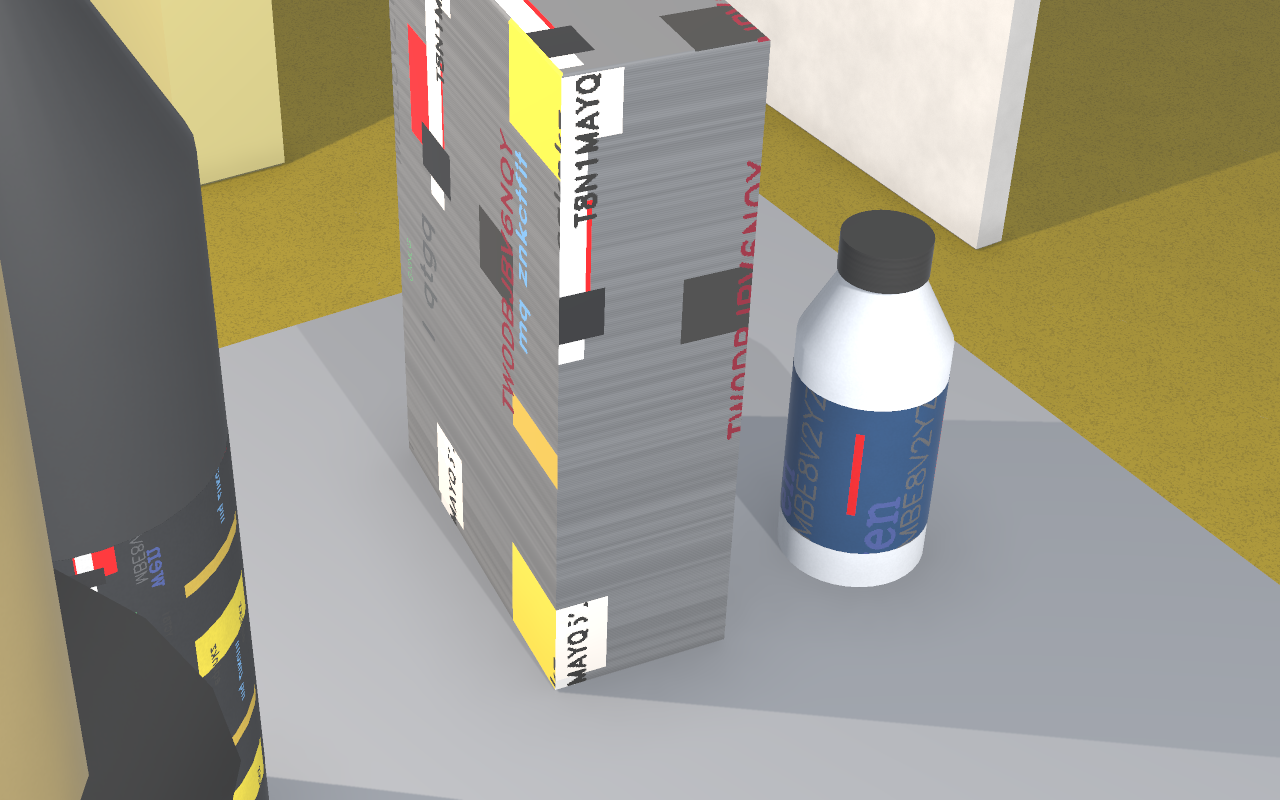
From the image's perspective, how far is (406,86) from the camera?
634 millimetres

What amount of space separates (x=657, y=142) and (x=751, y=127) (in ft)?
0.094

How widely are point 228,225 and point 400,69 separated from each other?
1.444m

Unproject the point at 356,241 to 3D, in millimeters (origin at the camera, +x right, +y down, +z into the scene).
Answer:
(-288, -161, 2019)

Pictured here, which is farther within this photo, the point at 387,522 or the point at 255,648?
the point at 387,522

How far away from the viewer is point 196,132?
2058mm

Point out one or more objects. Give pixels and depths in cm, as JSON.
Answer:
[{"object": "bottle", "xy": [866, 408], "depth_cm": 63.7}]

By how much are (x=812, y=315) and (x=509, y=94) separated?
145mm

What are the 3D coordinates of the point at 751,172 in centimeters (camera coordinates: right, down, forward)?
(3.1, -6.3, 55.2)

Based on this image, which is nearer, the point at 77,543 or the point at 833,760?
the point at 77,543

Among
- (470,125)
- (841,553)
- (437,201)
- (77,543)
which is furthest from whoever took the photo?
(841,553)

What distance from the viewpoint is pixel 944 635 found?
663 millimetres

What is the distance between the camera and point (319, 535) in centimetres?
69.4

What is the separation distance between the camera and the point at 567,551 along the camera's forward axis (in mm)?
603

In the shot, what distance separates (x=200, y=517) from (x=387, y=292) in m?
1.488

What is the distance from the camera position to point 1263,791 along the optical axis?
2.003 feet

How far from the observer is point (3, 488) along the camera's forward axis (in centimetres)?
29.0

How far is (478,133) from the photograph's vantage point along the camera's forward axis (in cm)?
57.9
